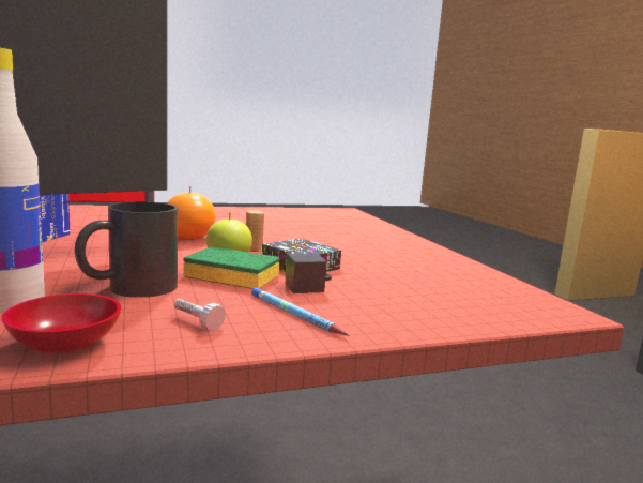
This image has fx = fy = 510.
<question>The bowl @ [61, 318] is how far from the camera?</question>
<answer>44.0 cm.</answer>
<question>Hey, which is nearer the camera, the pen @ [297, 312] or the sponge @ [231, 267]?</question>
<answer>The pen.</answer>
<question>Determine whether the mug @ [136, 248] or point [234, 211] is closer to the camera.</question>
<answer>The mug @ [136, 248].</answer>
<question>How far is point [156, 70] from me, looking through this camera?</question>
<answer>66.4 cm.</answer>
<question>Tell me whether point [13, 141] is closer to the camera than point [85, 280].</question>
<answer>Yes.</answer>
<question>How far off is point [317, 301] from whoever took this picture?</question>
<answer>55.5 cm.</answer>
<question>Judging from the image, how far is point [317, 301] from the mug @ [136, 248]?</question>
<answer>19.5 cm.</answer>
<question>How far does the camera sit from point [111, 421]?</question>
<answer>141.3 cm.</answer>
